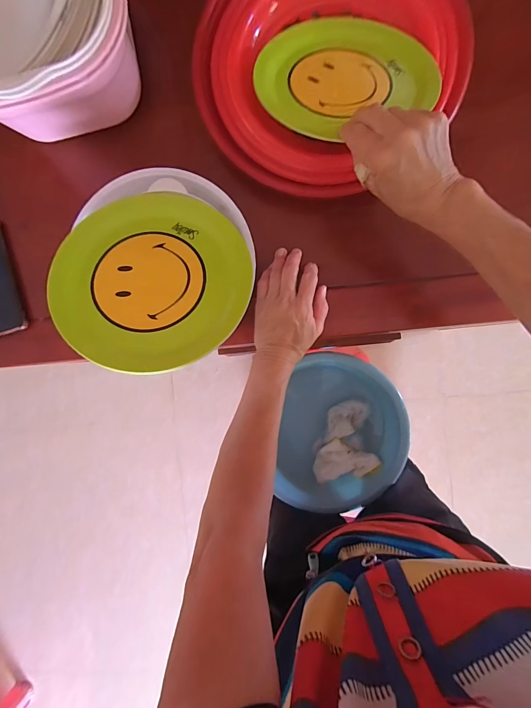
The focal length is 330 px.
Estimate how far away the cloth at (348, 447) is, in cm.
72.1
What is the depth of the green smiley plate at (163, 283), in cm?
33.5
